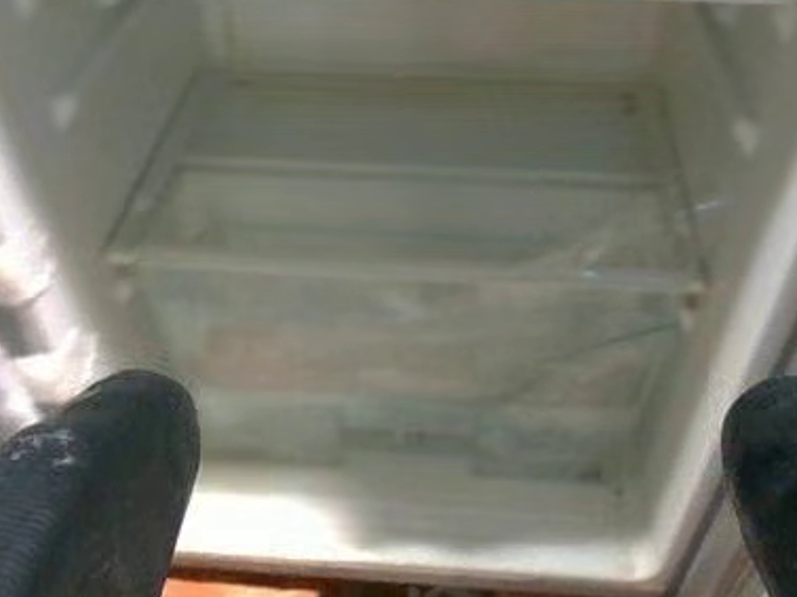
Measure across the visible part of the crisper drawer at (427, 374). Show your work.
True size: about 34.5 cm
Opposite edges: (171, 362), (645, 386)
Size in pixels = sqrt((645 - 171)^2 + (386 - 362)^2) = 475 px
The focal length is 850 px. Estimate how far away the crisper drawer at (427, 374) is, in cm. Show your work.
Depth = focal length * true size / size in pixels = 850 * 34.5 / 475 = 61.7 cm
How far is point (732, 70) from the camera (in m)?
0.478
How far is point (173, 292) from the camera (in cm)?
56.5
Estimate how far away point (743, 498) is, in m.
0.095
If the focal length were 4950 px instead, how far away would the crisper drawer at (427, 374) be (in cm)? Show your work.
Depth = focal length * true size / size in pixels = 4950 * 34.5 / 475 = 359.5 cm
